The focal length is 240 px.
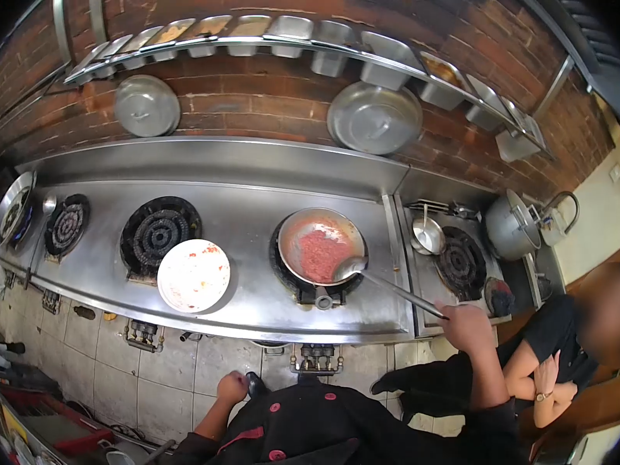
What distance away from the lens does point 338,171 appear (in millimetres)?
958

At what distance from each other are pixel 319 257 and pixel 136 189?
75.5cm

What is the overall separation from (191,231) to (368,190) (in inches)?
28.54

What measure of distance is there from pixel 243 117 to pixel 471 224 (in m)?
1.17

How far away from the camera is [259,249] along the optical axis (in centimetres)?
78.6

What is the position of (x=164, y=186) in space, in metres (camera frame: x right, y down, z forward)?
(-0.567, -0.187, 0.796)

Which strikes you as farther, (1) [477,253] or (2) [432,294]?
(1) [477,253]

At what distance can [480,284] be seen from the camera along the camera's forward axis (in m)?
0.84

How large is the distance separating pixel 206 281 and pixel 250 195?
1.190ft

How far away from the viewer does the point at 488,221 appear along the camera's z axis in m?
0.90

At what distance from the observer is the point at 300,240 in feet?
2.64

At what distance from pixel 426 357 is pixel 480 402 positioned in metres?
1.36

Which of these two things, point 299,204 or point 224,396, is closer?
point 224,396

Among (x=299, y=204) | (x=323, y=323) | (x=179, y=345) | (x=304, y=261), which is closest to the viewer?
(x=323, y=323)

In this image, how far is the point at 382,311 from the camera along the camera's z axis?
739mm

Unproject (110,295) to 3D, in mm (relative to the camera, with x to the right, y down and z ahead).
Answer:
(-694, 209, 590)

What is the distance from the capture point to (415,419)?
1085mm

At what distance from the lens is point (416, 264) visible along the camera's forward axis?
0.84 meters

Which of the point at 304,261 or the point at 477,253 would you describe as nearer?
the point at 304,261

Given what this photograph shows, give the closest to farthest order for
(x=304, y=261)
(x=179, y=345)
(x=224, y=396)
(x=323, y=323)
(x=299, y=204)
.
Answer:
1. (x=224, y=396)
2. (x=323, y=323)
3. (x=304, y=261)
4. (x=299, y=204)
5. (x=179, y=345)

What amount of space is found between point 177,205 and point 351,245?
662 mm

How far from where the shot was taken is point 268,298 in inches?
27.96

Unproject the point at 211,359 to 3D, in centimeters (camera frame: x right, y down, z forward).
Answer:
(-58.8, 75.3, 119.1)
